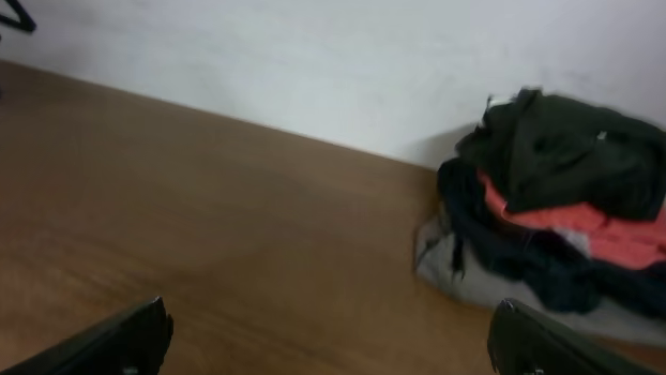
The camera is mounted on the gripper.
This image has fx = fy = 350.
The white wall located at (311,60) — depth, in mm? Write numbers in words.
five hundred seventy-six millimetres
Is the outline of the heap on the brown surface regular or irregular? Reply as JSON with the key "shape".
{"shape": "irregular"}
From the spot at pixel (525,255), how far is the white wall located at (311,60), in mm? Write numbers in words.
four hundred thirty-one millimetres
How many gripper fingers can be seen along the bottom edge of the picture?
Two gripper fingers can be seen.
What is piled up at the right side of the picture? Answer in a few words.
A heap of crumpled cloth
